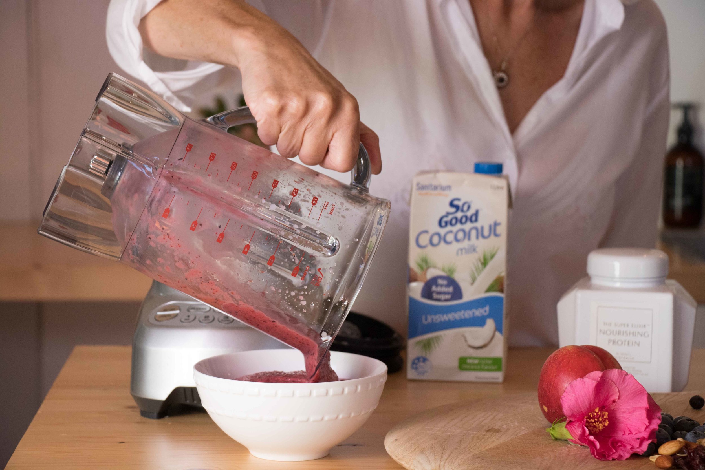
Which is the more faraway one, the blender pitcher located at (218, 217) or the white protein jar located at (632, 315)?
Answer: The white protein jar.
I'd like the distance from the camera to the white ceramic bowl located at (289, 403).
Answer: 0.801 meters.
what depth is the coconut milk carton located at (457, 275) at
Answer: 1.063 meters.
distance from camera to the red nectarine located at (567, 373)?
Answer: 0.868 meters.
Tell me the distance between the camera and pixel (381, 294).
Answer: 1.354 meters.
Pixel (389, 99) and pixel (462, 240): which is further from the camera?
Answer: Pixel (389, 99).
